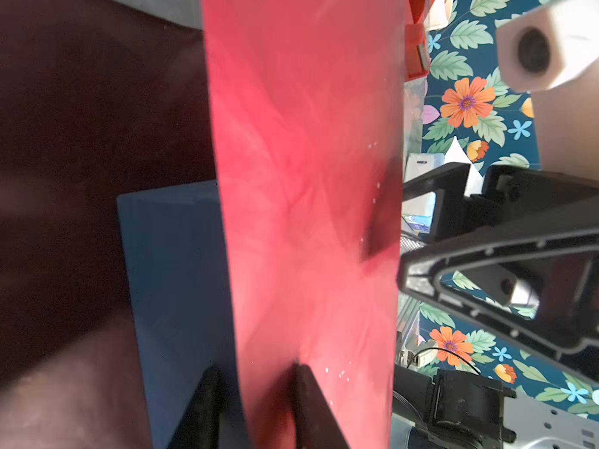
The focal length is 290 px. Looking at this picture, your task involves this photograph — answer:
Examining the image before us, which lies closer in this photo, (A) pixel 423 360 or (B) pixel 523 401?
(B) pixel 523 401

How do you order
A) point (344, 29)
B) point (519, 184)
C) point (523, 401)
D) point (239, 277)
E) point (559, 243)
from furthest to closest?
point (523, 401), point (519, 184), point (559, 243), point (344, 29), point (239, 277)

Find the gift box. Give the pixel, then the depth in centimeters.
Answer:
[170, 270], 9.1 centimeters

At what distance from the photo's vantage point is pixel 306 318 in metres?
0.09

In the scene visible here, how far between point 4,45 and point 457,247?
172mm

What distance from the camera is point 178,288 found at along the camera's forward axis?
90mm

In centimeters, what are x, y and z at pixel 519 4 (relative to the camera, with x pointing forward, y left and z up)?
(57.7, -39.7, 37.6)

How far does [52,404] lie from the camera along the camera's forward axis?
3.71 inches

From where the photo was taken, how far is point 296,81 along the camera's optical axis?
0.07m

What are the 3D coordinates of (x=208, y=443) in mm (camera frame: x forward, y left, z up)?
(63, 20, -45)

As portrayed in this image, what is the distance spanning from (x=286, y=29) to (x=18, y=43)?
8.4 centimetres

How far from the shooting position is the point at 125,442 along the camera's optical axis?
0.12 m

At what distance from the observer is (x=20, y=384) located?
0.09 m

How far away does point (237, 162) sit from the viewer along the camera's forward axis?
62 mm

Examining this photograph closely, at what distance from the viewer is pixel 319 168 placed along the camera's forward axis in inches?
3.50

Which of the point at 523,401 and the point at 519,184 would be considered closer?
the point at 519,184

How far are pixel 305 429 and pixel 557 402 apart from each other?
0.83m

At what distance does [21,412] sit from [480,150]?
759 millimetres
